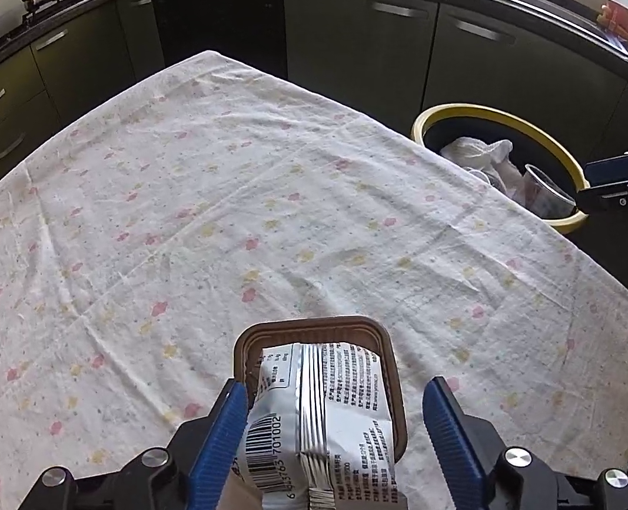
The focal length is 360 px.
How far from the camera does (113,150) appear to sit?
1.008ft

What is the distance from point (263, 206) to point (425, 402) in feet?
0.580

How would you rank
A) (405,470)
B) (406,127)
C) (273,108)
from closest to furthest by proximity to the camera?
(405,470) < (273,108) < (406,127)

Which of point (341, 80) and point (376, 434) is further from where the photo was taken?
point (341, 80)

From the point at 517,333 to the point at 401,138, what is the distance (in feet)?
0.622

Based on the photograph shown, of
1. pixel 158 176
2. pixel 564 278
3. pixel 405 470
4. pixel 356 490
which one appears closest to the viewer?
pixel 356 490

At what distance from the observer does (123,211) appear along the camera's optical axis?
25.1cm

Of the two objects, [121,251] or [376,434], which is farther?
[121,251]

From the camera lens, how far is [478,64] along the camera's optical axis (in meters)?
0.627

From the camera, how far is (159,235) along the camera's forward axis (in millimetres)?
233

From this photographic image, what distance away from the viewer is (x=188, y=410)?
0.161 metres

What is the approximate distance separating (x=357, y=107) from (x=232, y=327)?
2.785 ft

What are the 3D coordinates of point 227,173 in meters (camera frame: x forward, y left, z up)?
(0.269, 0.066, 0.064)

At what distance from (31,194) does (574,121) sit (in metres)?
0.879

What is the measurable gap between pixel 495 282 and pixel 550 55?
613 millimetres

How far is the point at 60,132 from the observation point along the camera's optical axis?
30.4 centimetres

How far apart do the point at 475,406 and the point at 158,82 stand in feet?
1.396

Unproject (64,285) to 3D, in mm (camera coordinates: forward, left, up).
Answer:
(211, 176, -16)

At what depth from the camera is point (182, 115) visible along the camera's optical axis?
33.5 cm

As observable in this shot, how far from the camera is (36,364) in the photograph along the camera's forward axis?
0.174m

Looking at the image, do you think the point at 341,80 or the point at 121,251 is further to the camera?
the point at 341,80

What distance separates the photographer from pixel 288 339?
6.17 inches

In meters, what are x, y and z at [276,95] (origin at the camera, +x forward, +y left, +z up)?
(0.346, 0.039, 0.165)
